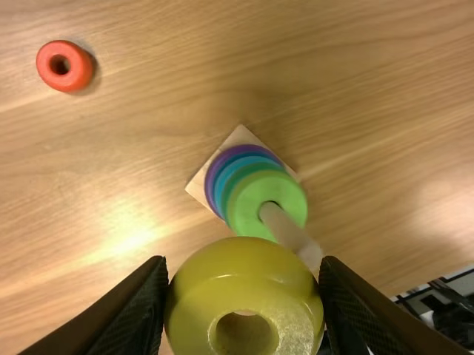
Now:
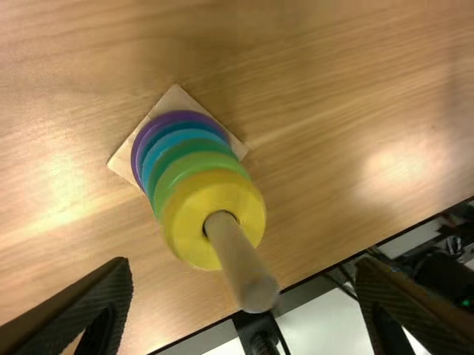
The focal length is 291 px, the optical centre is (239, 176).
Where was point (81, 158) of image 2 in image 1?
[166, 186]
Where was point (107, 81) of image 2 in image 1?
[188, 126]
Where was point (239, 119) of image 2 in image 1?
[293, 153]
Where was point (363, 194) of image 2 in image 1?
[420, 222]
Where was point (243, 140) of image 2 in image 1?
[297, 171]
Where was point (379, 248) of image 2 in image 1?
[448, 284]
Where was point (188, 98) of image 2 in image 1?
[250, 135]
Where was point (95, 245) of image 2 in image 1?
[173, 261]
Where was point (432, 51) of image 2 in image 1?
out of view
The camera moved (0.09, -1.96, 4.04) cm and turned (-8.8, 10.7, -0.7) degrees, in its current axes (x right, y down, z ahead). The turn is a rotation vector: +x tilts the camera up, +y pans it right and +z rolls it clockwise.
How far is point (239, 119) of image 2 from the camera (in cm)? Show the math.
In image 1: (293, 153)
Lens distortion: small
With the camera's turn undone = (293, 153) rotated by (8.8, -10.7, 0.7) degrees = (239, 108)
Shift in y = 108 − 119 = -11 px
Pixels from centre = 108 − 176 = -68 px
Depth = (focal length × move down − pixels from centre × move ahead) / shift = (291 × (-1.96) − (-68) × 4.04) / (-11) = (-570.36 − (-274.72)) / (-11) = -295.64 / (-11) = 26.9 cm
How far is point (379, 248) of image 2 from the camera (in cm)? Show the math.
In image 1: (448, 284)
Lens distortion: small
With the camera's turn undone = (448, 284) rotated by (8.8, -10.7, 0.7) degrees = (367, 229)
Shift in y = 229 − 248 = -19 px
Pixels from centre = 229 − 176 = 53 px
Depth = (focal length × move down − pixels from centre × move ahead) / shift = (291 × (-1.96) − 53 × 4.04) / (-19) = (-570.36 − 214.12) / (-19) = -784.48 / (-19) = 41.3 cm
